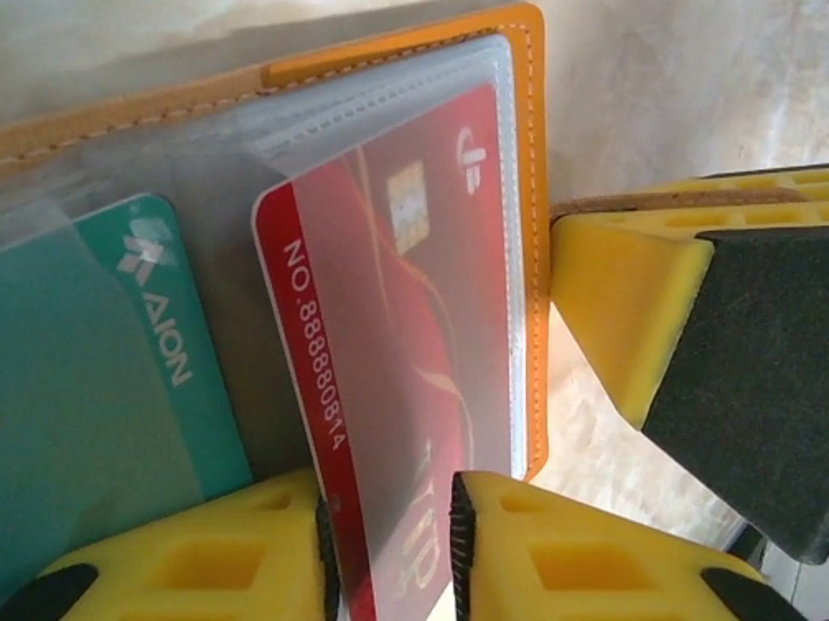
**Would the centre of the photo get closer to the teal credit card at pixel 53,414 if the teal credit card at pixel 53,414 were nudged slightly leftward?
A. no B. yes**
A. no

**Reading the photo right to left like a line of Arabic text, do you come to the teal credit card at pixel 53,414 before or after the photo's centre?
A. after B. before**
A. after

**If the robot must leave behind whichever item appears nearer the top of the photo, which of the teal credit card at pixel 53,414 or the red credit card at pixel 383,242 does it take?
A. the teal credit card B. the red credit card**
A. the teal credit card

